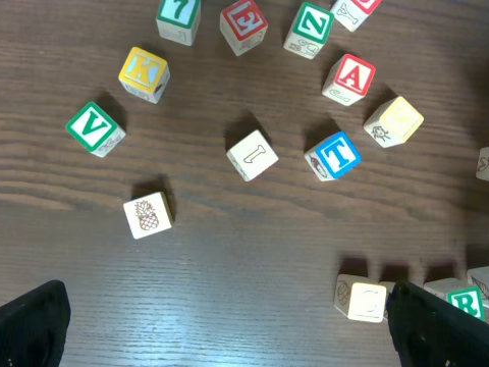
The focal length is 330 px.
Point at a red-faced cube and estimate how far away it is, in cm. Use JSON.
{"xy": [346, 87], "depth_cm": 27.7}
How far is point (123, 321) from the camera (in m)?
0.284
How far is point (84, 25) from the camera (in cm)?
29.2
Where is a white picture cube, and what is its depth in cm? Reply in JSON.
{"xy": [251, 154], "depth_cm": 26.8}
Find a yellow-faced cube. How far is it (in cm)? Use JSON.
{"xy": [393, 122], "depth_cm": 28.0}
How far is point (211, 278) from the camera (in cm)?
29.1
